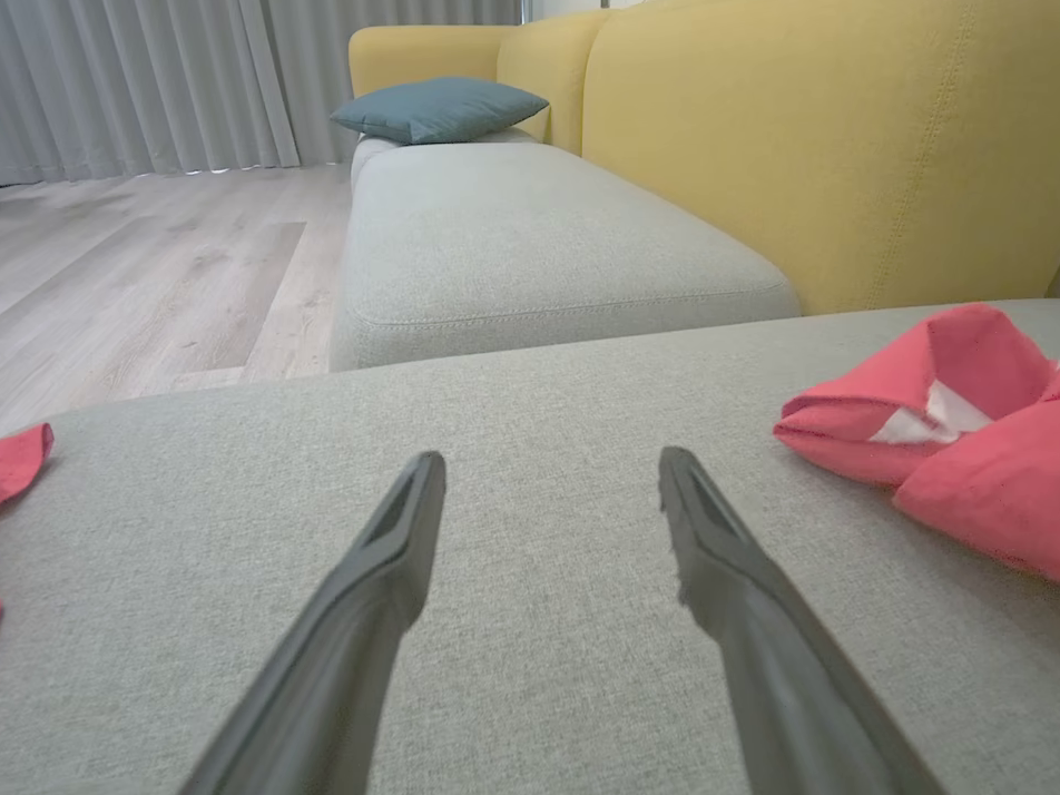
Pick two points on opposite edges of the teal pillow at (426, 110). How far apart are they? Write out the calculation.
True size ≈ 65.8 cm
Endpoints: (332, 116), (547, 104)
Apparent size = √((547 − 332)² + (116 − 104)²) = 215 px
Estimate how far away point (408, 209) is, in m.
0.827
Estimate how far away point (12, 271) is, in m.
1.696
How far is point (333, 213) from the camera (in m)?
2.284
